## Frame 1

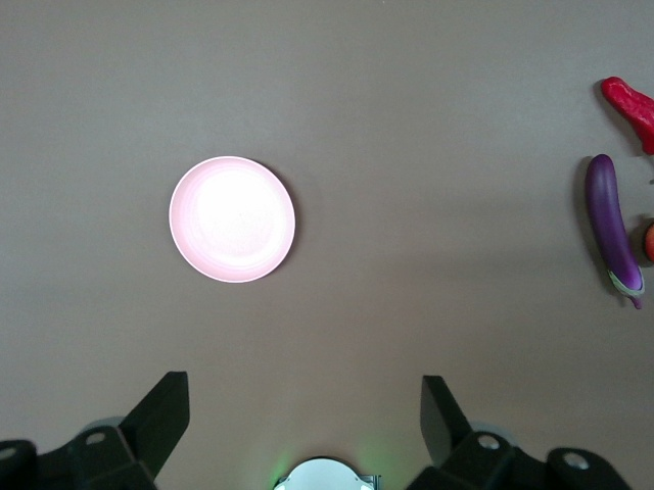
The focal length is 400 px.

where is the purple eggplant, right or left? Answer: Right.
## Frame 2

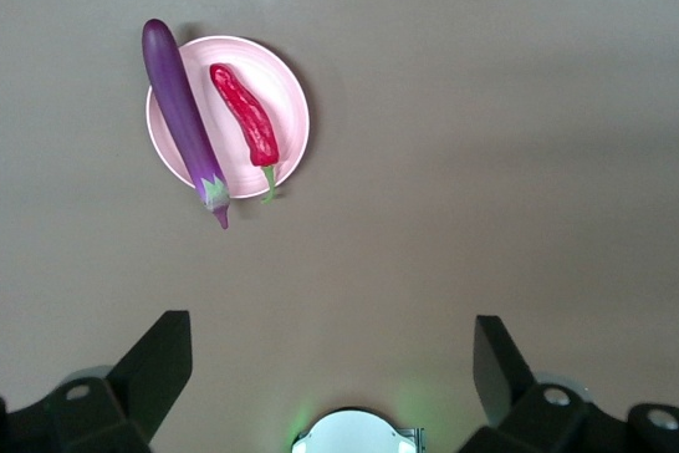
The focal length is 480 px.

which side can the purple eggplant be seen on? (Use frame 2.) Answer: Left.
